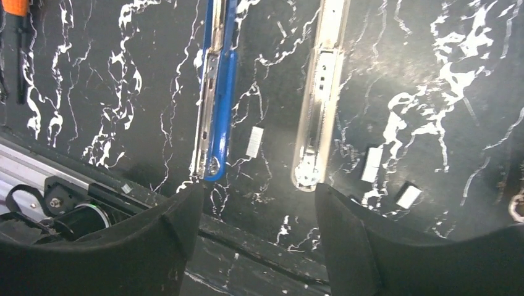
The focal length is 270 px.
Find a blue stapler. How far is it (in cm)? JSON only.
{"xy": [219, 69], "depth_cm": 27.0}
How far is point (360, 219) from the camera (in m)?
0.088
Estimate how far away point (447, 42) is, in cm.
24.0
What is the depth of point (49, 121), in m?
0.380
